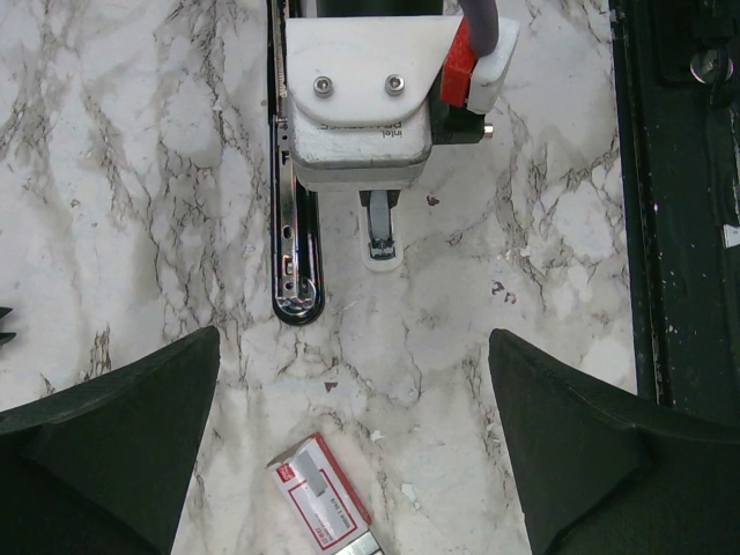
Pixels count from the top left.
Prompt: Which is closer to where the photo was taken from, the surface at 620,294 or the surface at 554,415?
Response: surface at 554,415

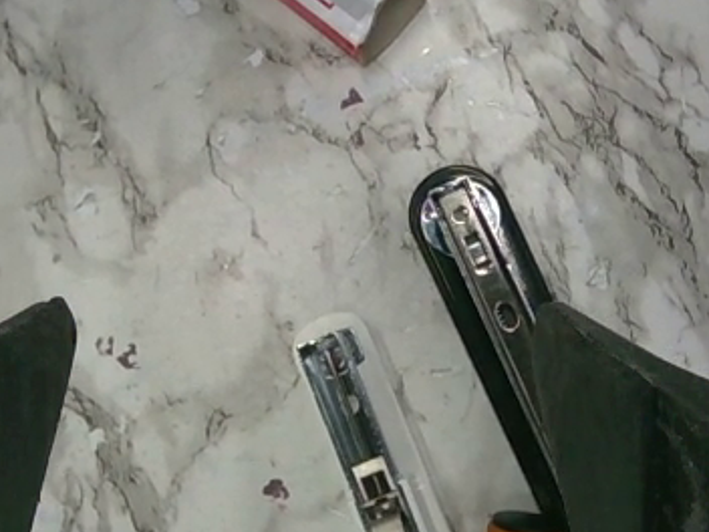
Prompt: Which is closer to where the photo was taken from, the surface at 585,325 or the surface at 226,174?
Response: surface at 585,325

